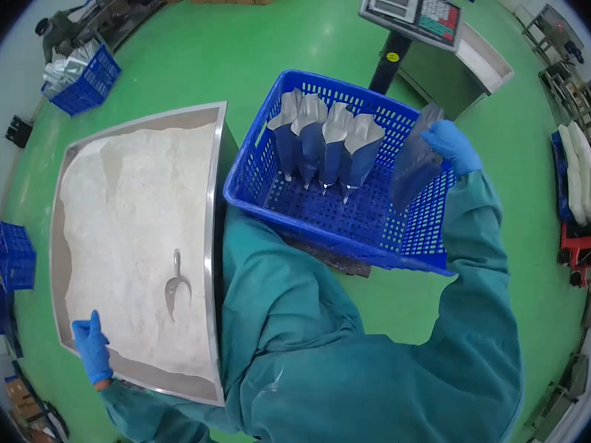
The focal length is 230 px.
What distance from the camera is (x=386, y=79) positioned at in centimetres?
52.2

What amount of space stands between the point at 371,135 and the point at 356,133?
5.5cm

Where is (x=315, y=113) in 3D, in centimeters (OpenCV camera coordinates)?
(6.4, -35.3, 68.1)

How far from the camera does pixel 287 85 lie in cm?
57.5

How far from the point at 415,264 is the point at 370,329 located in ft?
2.60

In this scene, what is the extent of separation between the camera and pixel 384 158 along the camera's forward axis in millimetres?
834

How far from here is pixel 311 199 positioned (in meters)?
0.86

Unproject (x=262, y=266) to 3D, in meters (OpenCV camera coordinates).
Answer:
(-0.067, 0.094, 0.460)

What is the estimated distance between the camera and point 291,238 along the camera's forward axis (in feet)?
2.72

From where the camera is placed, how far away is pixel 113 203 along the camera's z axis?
0.65 m

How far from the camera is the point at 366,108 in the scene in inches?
23.67

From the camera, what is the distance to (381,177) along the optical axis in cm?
86.7

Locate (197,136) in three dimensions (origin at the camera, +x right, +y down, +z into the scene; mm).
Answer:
(-312, -272, 642)

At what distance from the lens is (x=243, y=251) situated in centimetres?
46.8

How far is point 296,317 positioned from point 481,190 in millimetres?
425
